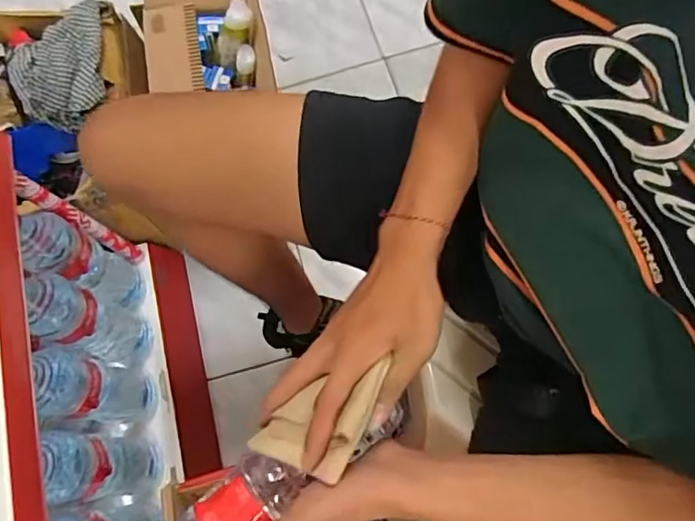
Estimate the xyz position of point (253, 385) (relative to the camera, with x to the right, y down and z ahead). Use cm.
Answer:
(-17.8, 23.5, 102.5)

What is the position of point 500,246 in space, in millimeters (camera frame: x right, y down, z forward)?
(111, -10, 422)

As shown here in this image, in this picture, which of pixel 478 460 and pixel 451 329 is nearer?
pixel 478 460

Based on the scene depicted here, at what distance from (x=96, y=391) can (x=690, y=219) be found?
27.67 inches

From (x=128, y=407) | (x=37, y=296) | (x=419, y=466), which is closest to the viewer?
(x=419, y=466)

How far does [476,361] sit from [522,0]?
0.341 metres

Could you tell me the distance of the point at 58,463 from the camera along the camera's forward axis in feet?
2.153

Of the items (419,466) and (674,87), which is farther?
(419,466)

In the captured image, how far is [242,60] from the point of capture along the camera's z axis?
0.935 m

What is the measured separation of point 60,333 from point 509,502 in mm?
619

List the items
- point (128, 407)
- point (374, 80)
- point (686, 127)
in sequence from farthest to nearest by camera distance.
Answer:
point (374, 80)
point (128, 407)
point (686, 127)

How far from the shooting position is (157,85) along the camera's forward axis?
995 millimetres

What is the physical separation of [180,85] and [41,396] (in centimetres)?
59.8

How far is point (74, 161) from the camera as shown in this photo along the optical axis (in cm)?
103.7

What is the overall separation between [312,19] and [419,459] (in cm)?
116.4

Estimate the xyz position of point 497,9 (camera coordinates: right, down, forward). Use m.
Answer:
(0.090, -0.154, 0.356)

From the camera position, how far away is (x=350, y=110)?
0.526m

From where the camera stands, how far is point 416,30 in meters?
1.296

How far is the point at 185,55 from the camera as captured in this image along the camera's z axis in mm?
1000

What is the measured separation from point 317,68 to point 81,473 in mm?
955

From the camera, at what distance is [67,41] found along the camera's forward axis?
94.4 cm

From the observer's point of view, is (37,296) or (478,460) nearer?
(478,460)

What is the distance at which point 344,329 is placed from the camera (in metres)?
0.414
